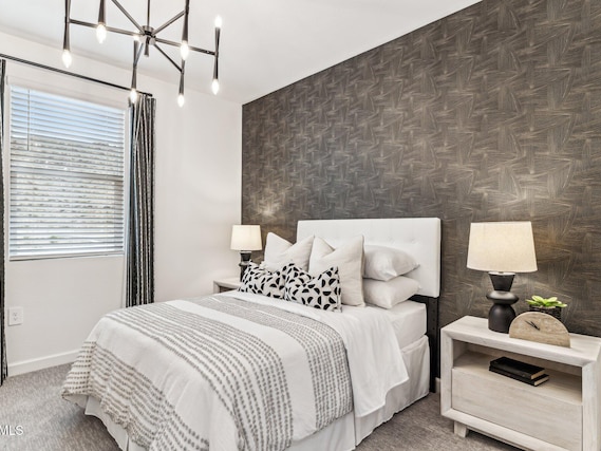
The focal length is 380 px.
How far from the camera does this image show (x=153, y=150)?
3.57 m

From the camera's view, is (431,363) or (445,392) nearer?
(445,392)

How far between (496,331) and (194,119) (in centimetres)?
337

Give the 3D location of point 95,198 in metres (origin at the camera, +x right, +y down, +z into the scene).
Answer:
(-1.85, -0.25, 3.31)

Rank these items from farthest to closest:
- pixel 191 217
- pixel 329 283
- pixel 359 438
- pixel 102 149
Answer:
pixel 191 217
pixel 102 149
pixel 329 283
pixel 359 438

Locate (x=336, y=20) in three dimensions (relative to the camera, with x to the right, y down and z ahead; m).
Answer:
(0.26, -1.48, 2.72)

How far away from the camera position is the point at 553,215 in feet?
7.34

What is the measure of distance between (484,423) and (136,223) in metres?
3.04

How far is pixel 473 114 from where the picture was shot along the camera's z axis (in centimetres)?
257

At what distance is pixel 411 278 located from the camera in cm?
276

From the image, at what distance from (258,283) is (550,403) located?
1.79 metres

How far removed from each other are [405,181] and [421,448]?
69.9 inches

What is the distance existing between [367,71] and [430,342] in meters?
2.20

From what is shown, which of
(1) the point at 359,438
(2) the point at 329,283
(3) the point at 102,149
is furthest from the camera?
(3) the point at 102,149

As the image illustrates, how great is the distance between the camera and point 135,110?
3442 mm

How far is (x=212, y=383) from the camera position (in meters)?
1.45

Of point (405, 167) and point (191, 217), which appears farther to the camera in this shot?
point (191, 217)

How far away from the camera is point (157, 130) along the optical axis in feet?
12.1

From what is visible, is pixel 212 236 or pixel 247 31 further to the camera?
pixel 212 236

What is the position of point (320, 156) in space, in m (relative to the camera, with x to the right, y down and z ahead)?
(0.18, -0.65, 3.55)

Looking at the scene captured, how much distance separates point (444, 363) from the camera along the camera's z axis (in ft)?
7.20

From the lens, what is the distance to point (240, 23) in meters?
2.72

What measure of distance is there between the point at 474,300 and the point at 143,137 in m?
3.10
